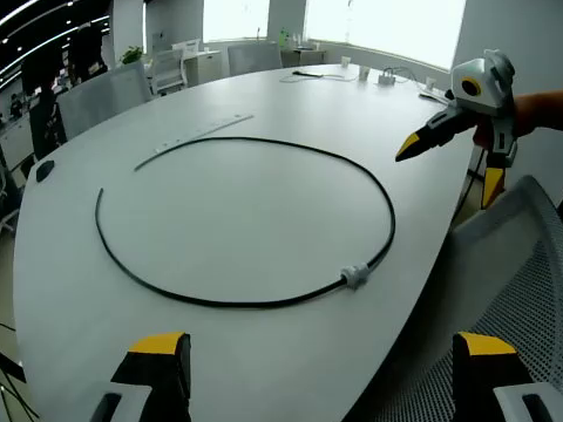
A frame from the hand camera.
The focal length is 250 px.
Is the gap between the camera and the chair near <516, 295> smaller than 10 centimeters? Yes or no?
No.
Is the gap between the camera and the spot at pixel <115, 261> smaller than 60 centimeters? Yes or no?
Yes.
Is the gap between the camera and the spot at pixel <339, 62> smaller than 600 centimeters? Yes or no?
Yes.
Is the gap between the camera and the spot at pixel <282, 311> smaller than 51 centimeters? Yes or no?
Yes.
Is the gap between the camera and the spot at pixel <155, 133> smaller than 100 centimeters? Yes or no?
Yes.
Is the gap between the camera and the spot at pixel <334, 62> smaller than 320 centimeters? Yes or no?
Yes.
